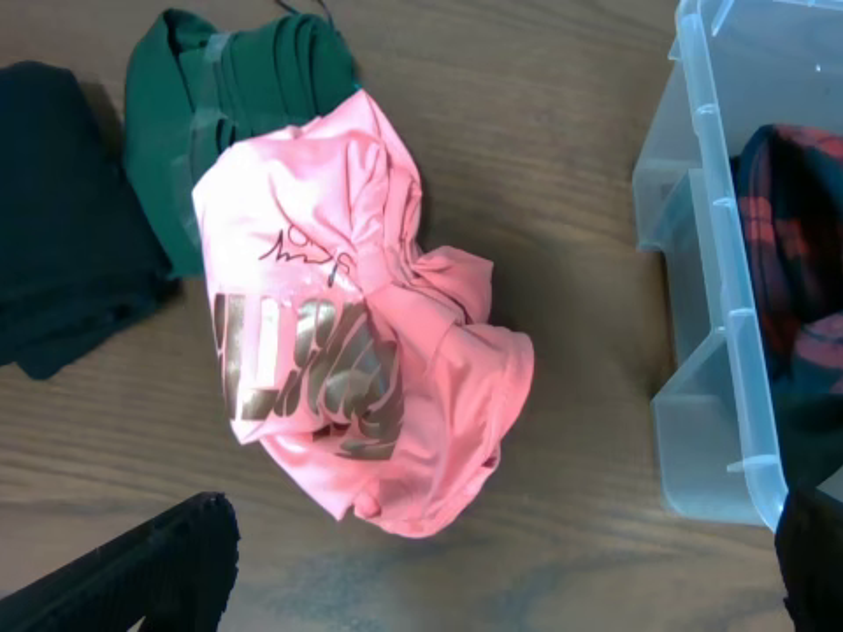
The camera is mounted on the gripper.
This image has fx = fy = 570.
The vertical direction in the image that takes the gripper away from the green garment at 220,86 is down.
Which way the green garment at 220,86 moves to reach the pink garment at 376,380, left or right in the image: right.
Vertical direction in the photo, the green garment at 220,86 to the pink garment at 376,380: down.
